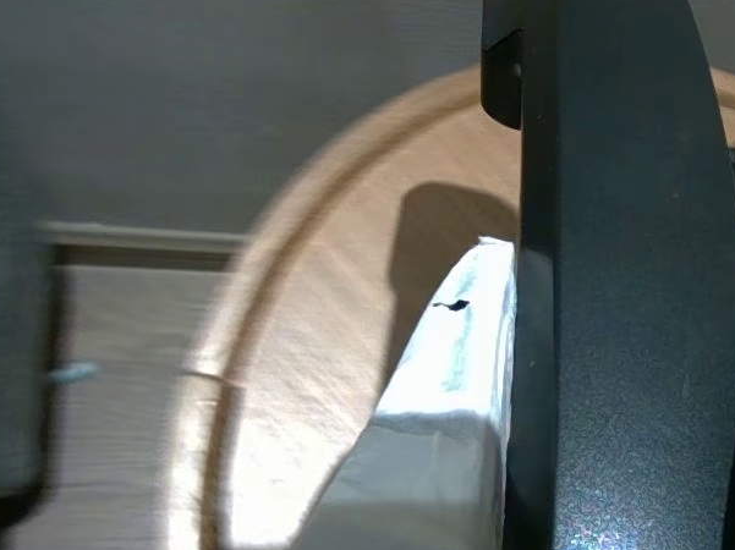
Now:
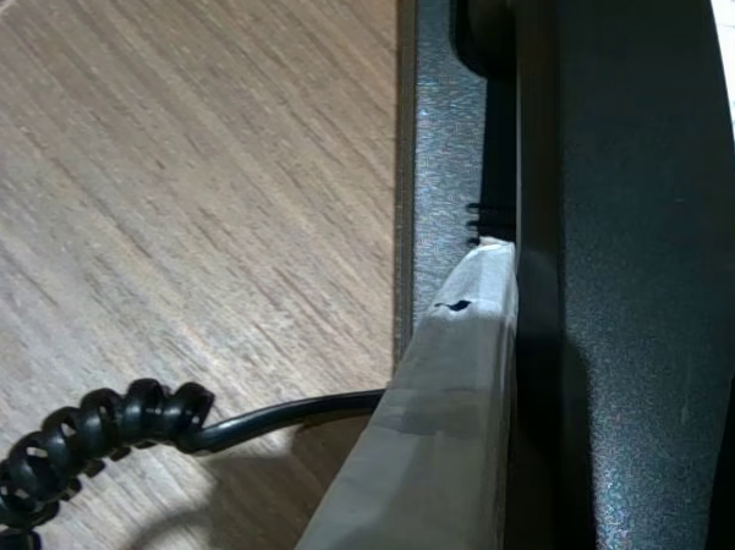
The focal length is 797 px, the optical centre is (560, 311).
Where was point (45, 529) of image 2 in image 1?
hidden
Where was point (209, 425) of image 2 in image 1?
hidden
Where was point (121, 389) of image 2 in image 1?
hidden
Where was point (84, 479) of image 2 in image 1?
hidden
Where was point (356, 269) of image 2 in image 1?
hidden
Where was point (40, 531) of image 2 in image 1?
hidden
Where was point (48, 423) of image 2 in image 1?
hidden
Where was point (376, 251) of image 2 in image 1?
hidden
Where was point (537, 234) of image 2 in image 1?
on the gripper
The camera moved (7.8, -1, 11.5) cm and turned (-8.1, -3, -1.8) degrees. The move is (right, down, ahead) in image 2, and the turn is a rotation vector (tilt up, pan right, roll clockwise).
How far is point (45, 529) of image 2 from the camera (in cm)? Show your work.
Same point in image 1: hidden, so can't triangulate
Estimated depth ≈ 19.3 cm
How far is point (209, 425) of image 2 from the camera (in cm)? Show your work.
Same point in image 1: hidden, so can't triangulate
Estimated depth ≈ 20.8 cm
